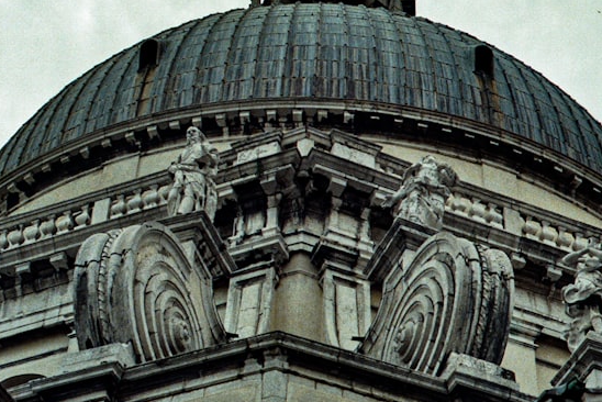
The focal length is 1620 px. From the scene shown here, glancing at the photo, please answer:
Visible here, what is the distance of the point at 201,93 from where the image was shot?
122 ft

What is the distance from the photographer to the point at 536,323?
30280mm

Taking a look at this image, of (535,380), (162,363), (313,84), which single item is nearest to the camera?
(162,363)

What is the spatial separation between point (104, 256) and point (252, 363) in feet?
11.9

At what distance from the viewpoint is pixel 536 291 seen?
3117 centimetres

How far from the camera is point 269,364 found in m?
19.4

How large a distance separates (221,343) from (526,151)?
15.7m

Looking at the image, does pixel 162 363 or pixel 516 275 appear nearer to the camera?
pixel 162 363

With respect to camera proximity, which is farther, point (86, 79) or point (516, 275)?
point (86, 79)

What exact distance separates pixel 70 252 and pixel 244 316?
4.97m

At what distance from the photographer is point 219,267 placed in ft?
85.7

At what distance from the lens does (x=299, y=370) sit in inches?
766

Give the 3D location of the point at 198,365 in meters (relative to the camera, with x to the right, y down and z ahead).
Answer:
(-1.25, 2.00, 19.64)

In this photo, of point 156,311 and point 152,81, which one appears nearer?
point 156,311

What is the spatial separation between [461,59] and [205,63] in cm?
632

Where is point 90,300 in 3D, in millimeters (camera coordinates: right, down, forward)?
(-2833, 1339, 21766)

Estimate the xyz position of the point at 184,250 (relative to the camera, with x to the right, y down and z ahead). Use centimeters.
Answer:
(-176, 75, 2428)

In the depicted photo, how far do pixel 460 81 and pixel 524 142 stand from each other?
2.57m

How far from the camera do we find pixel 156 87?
126 feet

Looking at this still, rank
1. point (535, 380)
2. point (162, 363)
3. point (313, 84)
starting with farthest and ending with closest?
point (313, 84) > point (535, 380) > point (162, 363)

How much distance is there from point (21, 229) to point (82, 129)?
587cm

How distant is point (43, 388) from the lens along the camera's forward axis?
20.3m

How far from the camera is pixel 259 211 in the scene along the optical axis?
100ft
